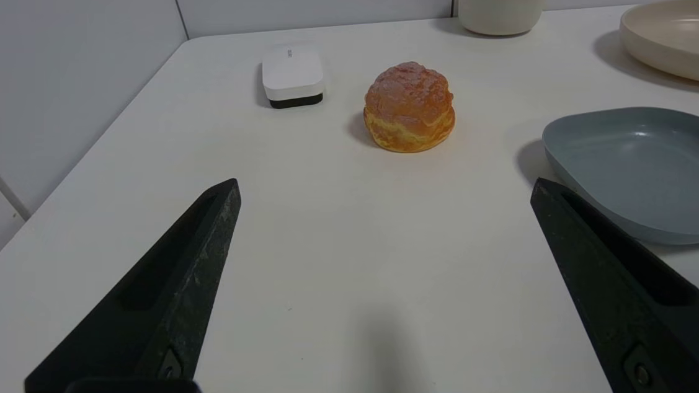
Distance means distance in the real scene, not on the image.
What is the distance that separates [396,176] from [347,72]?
0.197m

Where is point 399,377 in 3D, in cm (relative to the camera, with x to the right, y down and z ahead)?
(2.4, 8.9, 19.6)

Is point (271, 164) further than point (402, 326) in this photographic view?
Yes

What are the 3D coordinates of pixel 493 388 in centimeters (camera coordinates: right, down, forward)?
(6.8, 9.1, 18.8)

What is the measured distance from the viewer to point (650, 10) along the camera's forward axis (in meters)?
0.479

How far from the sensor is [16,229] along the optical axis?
30.2cm

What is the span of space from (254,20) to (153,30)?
145 millimetres

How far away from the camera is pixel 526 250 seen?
24.8 cm

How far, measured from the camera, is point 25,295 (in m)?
0.247

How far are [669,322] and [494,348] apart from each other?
5.74 inches

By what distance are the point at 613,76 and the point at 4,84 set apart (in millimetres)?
544

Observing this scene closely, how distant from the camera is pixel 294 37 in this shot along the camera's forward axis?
0.557 m

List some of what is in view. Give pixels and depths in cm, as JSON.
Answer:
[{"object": "tray", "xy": [651, 172], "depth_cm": 28.5}, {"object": "block", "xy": [293, 75], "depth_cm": 40.7}, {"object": "bun", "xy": [409, 107], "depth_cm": 30.5}]

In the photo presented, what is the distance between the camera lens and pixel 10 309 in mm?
241

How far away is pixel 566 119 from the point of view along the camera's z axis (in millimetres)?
305

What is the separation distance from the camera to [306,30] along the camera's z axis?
0.574 meters

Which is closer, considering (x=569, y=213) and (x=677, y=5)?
(x=569, y=213)

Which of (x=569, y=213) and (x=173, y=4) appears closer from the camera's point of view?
(x=569, y=213)
